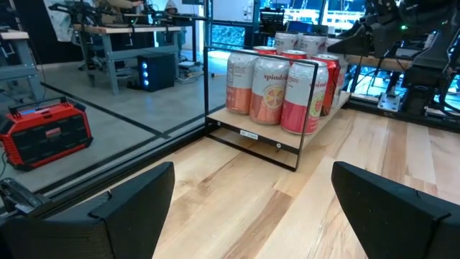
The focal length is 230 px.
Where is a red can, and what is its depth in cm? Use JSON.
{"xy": [333, 60], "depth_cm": 43.1}
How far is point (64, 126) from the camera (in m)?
1.669
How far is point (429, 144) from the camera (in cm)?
51.3
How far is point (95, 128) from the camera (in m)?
2.139
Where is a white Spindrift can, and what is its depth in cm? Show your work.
Pixel: (241, 61)
Edges: (234, 112), (243, 54)
Span in pixels = sqrt((243 - 234)^2 + (112 - 54)^2) = 59 px
Real span ≈ 11.1 cm
Depth = focal length * real span / span in pixels = 230 * 11.1 / 59 = 43.3 cm
